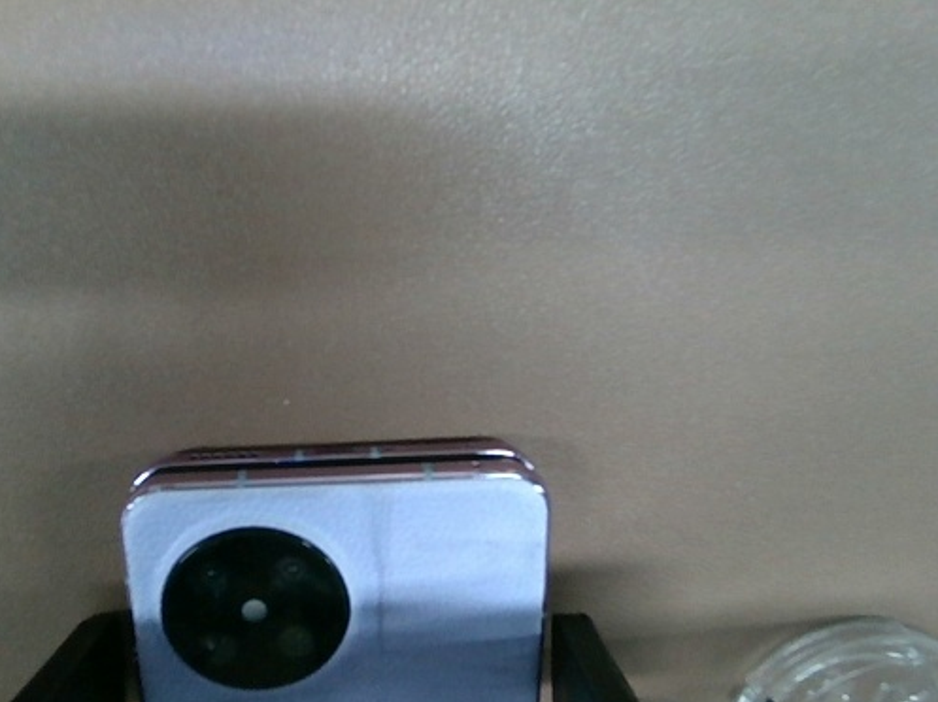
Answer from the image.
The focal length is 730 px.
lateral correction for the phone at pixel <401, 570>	right
